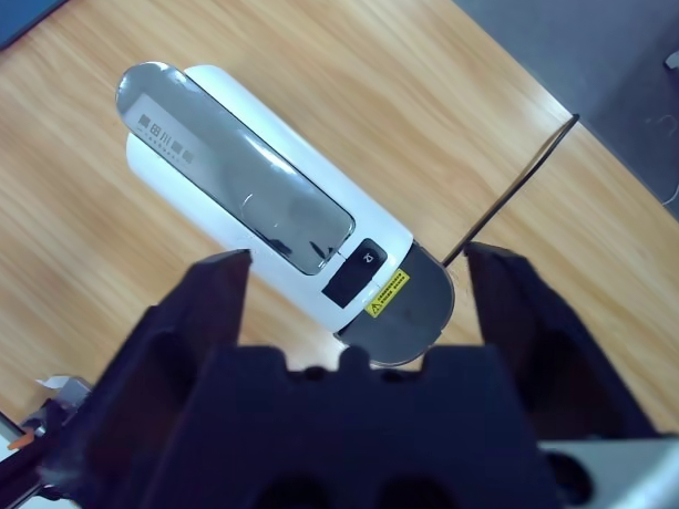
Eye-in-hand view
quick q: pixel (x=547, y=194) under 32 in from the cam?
Yes.

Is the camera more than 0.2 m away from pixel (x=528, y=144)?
Yes.

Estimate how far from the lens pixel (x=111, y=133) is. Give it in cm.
Roughly 42.7 cm from the viewpoint.

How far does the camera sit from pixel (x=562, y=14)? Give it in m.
I'd say 1.209 m.

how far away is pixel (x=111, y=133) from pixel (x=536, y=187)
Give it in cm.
My estimate is 56.1 cm.

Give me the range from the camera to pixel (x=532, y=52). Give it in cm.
About 120.6 cm from the camera.

